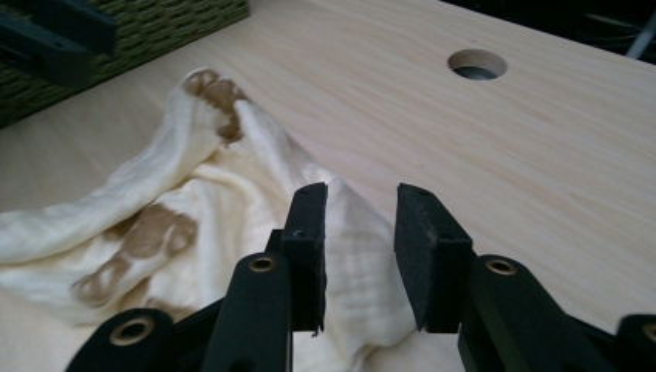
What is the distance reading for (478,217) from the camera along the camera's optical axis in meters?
0.196

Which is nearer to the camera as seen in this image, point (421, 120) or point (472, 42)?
point (421, 120)

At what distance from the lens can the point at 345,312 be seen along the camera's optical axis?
159 millimetres

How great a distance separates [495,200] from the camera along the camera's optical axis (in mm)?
203

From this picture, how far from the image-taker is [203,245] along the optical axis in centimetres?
19.7

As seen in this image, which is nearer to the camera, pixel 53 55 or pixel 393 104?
pixel 53 55

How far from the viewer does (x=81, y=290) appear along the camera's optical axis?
0.171 metres

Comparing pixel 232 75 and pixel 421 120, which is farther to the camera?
pixel 232 75

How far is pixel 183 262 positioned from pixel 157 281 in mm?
16

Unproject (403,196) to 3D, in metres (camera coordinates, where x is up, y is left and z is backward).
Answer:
(-0.003, -0.021, -0.095)

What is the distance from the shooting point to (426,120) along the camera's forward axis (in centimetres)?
25.2

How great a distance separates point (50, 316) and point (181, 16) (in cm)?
29.2

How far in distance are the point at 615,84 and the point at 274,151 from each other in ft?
0.874

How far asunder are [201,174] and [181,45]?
0.207m

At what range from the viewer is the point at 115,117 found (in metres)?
0.288

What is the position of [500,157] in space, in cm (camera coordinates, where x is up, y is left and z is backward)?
(1.9, -11.5, -22.4)

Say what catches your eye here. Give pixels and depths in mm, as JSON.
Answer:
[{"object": "cloth", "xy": [201, 192], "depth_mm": 212}]

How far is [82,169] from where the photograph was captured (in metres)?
0.251
